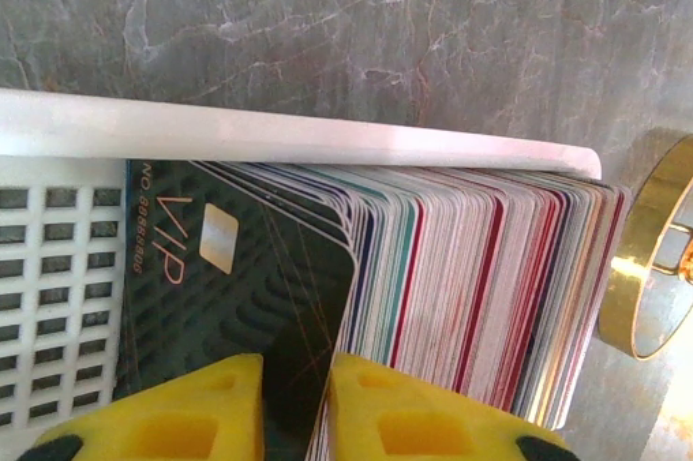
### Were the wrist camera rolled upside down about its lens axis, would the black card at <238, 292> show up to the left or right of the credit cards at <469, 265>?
Right

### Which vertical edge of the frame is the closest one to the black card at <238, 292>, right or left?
Left

